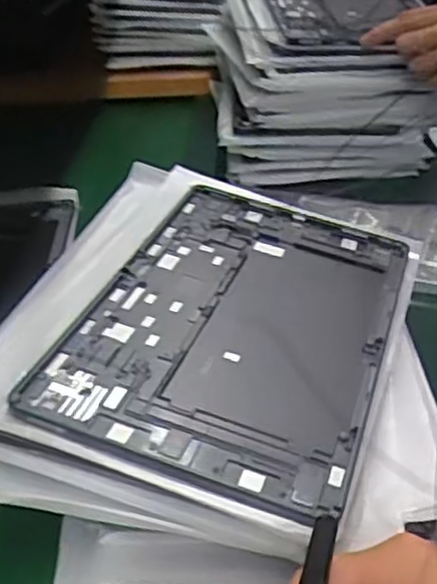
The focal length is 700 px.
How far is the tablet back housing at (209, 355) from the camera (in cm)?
41.8
